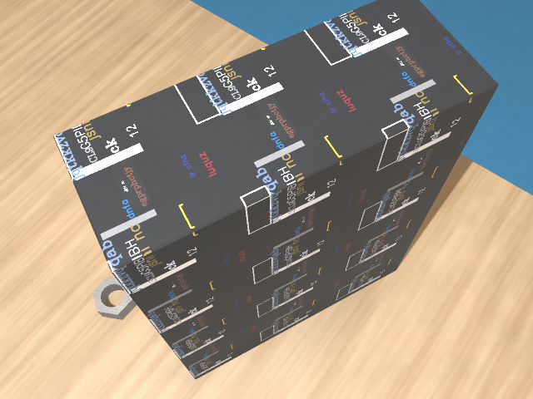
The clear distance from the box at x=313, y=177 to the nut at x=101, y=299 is 0.6 inches.
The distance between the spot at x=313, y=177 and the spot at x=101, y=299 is 9.4 inches.
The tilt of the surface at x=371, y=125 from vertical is 90°.
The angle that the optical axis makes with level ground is 62°.
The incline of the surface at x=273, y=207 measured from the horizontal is 90°.
